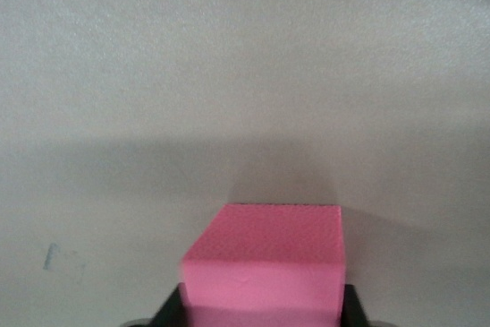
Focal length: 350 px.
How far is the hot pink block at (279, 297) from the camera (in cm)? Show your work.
Physical size ≈ 5.7 cm
Edges: (185, 297), (342, 297)
Size in the image = 342 − 185 = 157 px
Distance from the camera = focal length × physical size / size in the image = 350 × 5.7 / 157 = 12.7 cm
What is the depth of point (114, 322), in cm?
20.9
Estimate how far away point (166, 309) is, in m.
0.13
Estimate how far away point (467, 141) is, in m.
0.16
